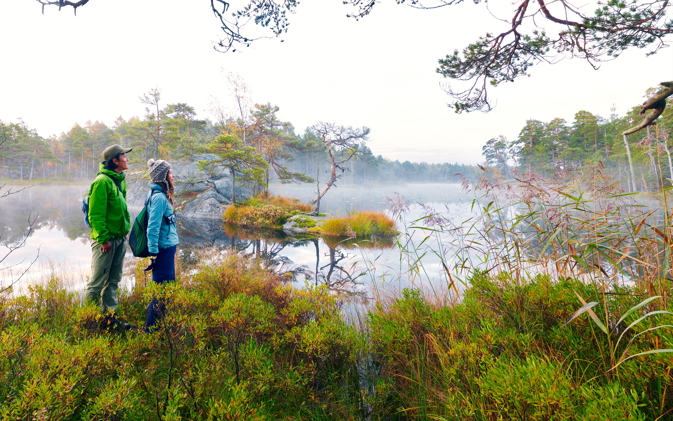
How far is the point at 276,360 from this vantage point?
2334mm

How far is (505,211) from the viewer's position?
4.36 m

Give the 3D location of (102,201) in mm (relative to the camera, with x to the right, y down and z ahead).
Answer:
(-2391, -96, 2779)

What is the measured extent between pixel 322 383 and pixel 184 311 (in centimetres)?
128

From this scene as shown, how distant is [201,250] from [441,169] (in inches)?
2523

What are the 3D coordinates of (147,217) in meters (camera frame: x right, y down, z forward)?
(-2.10, 0.07, 3.02)

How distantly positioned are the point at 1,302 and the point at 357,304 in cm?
385

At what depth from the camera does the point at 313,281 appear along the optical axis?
5.62m

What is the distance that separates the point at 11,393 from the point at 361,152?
16.1 m

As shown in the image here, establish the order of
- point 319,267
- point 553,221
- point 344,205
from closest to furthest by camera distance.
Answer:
point 553,221 < point 319,267 < point 344,205

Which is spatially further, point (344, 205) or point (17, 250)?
point (344, 205)

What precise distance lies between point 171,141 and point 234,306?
2498cm

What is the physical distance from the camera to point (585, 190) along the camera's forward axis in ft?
7.37

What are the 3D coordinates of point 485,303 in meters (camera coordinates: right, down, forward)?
(1.22, 0.76, 2.24)

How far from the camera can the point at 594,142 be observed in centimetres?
2269

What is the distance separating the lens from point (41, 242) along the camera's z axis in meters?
9.12

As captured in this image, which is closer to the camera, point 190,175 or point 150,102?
point 190,175

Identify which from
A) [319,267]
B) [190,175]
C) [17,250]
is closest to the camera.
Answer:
[319,267]

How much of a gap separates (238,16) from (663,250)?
566cm

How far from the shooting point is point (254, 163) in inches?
591

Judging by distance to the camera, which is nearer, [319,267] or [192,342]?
[192,342]

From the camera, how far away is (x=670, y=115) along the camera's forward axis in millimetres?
12078

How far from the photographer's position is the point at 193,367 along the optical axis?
178 centimetres
